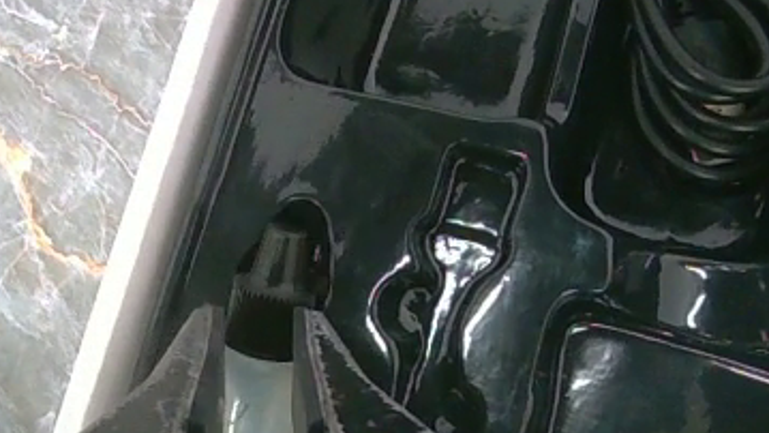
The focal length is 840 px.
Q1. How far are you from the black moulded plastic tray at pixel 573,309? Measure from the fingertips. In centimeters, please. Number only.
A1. 5.4

